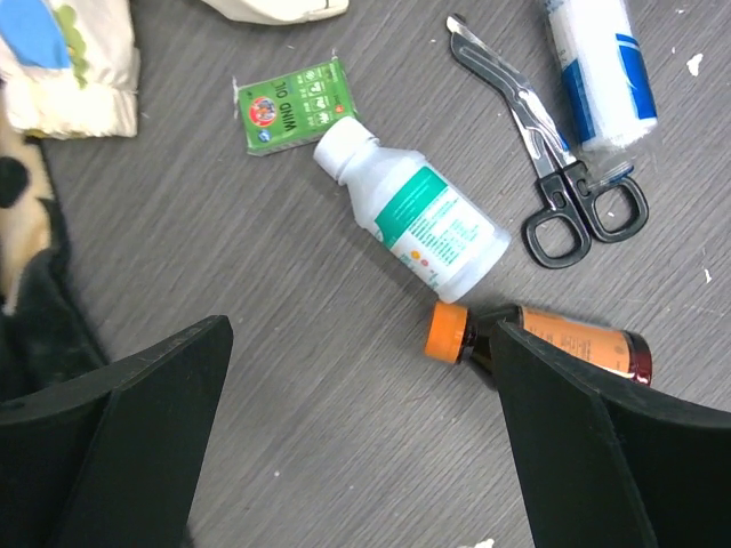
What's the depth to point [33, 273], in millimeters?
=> 250
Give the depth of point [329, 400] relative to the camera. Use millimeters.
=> 260
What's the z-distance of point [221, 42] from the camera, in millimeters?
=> 252
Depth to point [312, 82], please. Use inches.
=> 9.0
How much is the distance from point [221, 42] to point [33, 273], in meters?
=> 0.168
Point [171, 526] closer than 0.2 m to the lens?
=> yes
